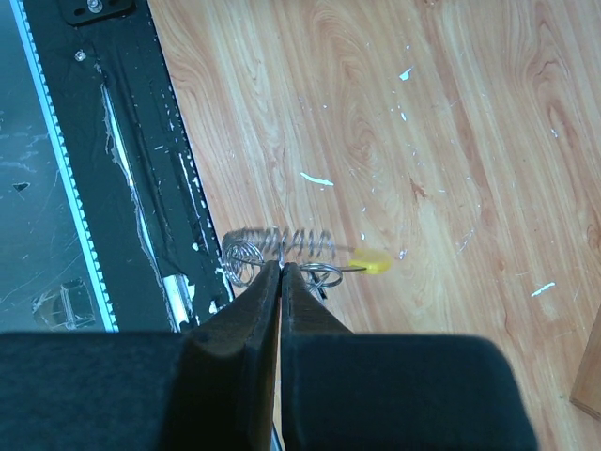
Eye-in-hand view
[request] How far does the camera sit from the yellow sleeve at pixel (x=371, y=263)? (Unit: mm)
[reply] Somewhere near 360 millimetres.
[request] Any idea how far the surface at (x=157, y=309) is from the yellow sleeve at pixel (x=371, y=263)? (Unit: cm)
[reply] Around 21.6 centimetres.
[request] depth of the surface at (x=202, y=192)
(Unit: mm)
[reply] It's about 363 millimetres away.
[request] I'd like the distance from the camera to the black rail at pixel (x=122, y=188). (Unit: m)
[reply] It's about 0.360 metres away.
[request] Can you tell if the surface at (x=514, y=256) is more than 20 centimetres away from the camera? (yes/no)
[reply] Yes.
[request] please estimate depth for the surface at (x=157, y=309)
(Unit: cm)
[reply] Approximately 35.9 centimetres.
